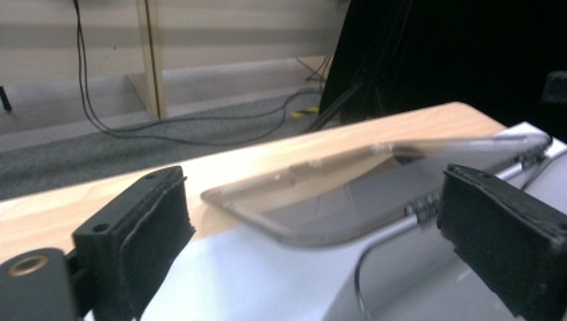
The distance between the lens and the point at x=514, y=198 is 74 mm.
The estimated distance from the point at x=30, y=94 to the point at x=399, y=23 is 1670 mm.
From where the picture was taken, the point at x=30, y=94 is about 1329 mm away.
Relative to the camera, the point at x=425, y=293 sits at a depth of 199 mm.
The distance separating the point at x=514, y=198 and the point at x=213, y=31 is roughly 1355 mm.
Of the pair the point at x=39, y=31 and the point at x=439, y=59, the one farther out is the point at x=439, y=59.
The vector from the point at x=439, y=59 to the point at x=39, y=31 has a length of 1454 mm.
